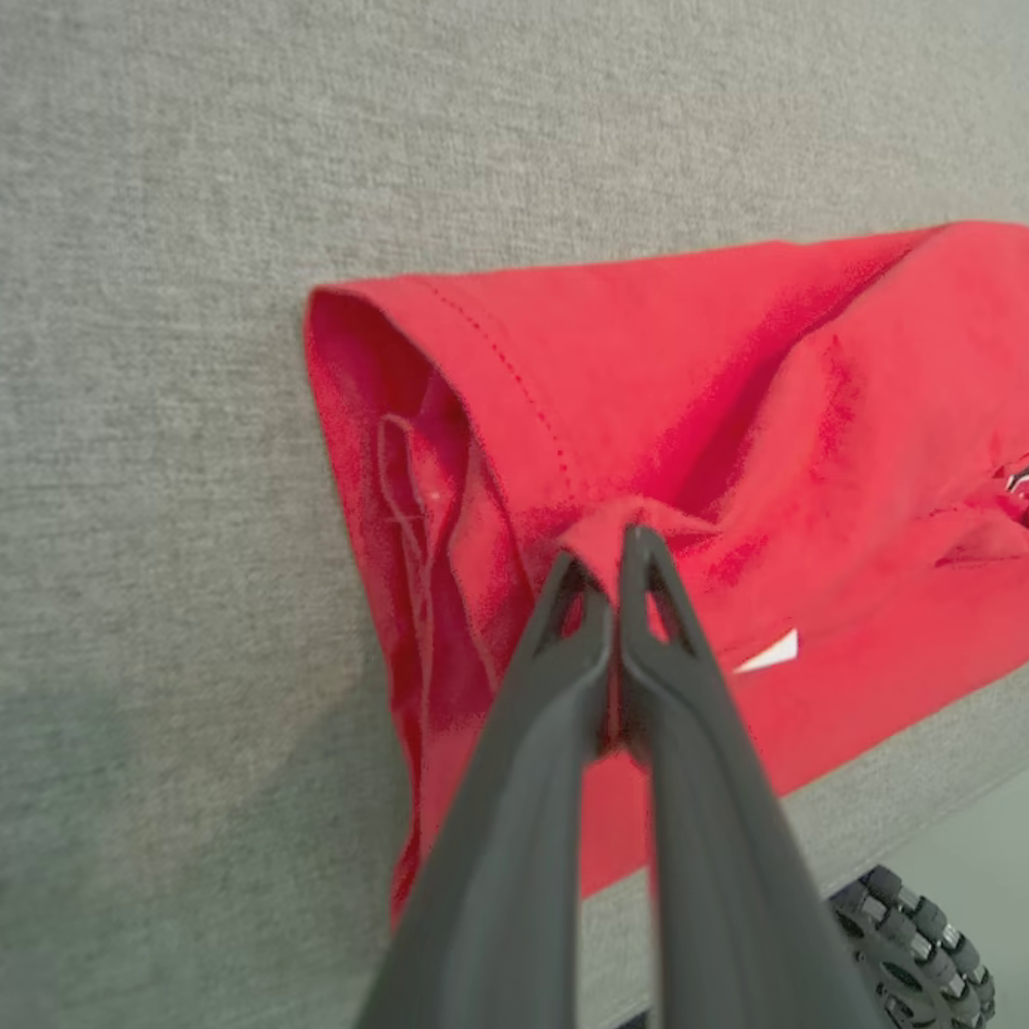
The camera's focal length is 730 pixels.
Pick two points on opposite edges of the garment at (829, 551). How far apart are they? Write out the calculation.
Physical span ≈ 13.9 cm
Edges: (781, 245), (861, 751)
Span in the image = √((861 − 781)² + (751 − 245)²) = 512 px
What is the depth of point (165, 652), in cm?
11.3
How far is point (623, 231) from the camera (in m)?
0.170
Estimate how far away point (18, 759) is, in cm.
10.2
